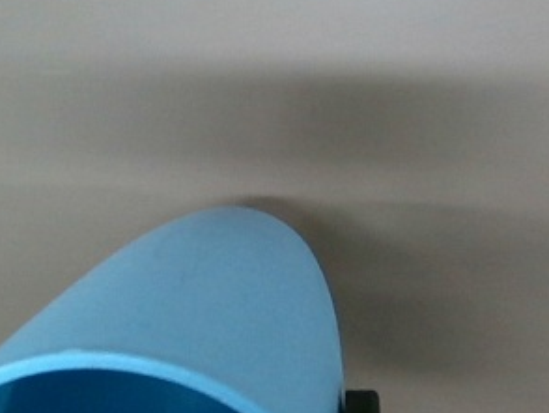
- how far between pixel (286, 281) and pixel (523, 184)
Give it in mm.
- 99 millimetres
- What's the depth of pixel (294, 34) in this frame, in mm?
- 233 millimetres
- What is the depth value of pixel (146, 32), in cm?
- 23.8 centimetres
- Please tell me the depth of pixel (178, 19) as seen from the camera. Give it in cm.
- 23.6 centimetres
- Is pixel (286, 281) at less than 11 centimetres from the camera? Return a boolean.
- false
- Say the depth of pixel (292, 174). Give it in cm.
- 24.7 centimetres
